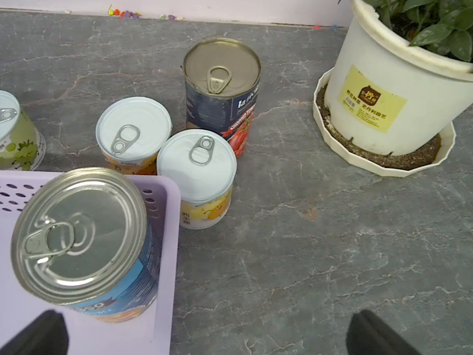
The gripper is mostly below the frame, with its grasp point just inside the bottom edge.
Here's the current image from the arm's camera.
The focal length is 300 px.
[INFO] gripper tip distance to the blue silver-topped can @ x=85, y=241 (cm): 12
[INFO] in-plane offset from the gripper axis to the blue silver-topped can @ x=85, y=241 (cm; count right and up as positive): (-8, -4)
